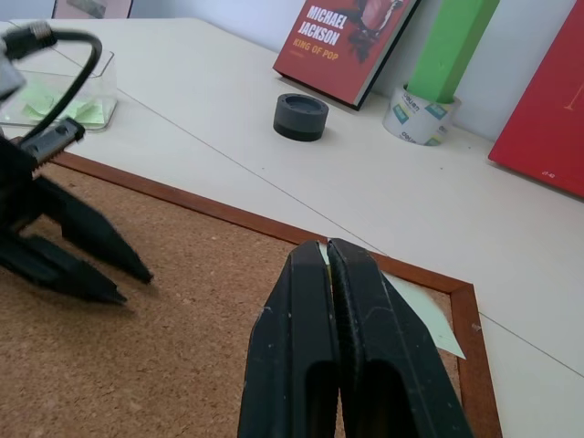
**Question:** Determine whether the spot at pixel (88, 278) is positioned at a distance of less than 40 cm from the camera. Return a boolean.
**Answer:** true

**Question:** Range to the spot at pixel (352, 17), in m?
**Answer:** roughly 0.547 m

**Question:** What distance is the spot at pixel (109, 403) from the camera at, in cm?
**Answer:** roughly 15.7 cm

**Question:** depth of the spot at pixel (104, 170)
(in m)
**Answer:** roughly 0.294 m

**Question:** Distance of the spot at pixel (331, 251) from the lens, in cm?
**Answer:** roughly 8.9 cm

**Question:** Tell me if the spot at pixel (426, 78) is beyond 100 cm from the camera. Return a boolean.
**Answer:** false

